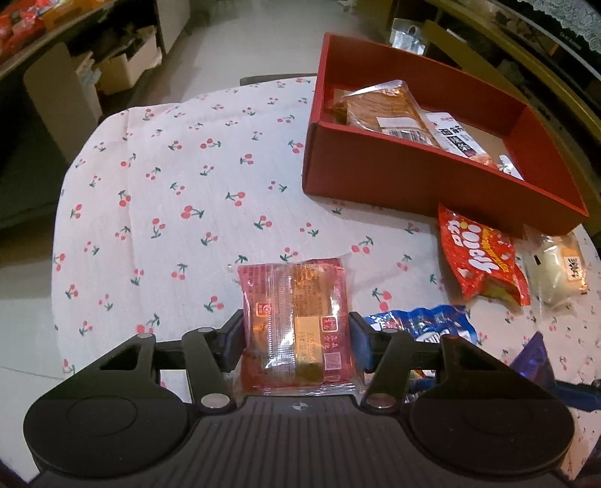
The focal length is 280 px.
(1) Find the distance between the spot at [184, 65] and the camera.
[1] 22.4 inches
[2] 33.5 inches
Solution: 2
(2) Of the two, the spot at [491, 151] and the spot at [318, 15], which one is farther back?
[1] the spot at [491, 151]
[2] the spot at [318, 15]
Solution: 2
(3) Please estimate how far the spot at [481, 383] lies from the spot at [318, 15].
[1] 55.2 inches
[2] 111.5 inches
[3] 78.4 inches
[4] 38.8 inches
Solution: 3
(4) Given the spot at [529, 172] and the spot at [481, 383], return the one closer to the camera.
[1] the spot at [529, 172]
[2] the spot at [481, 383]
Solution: 2
